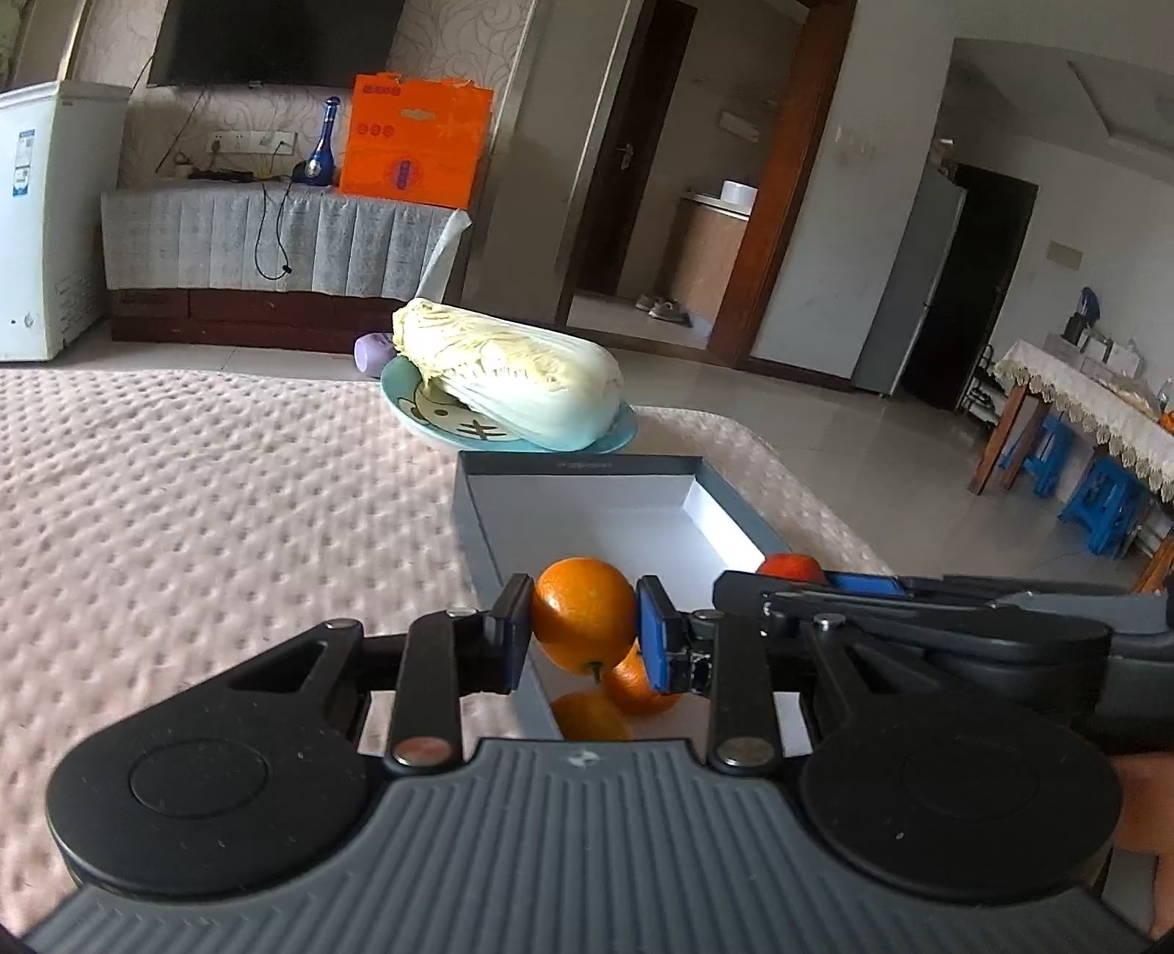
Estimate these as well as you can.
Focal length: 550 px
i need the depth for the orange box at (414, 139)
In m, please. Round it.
Depth: 1.31 metres.
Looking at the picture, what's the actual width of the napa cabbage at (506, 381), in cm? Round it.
That'd be about 7 centimetres.
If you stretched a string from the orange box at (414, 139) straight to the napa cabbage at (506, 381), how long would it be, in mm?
The distance is about 1333 millimetres.
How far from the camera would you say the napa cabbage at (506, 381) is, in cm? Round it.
About 38 centimetres from the camera.
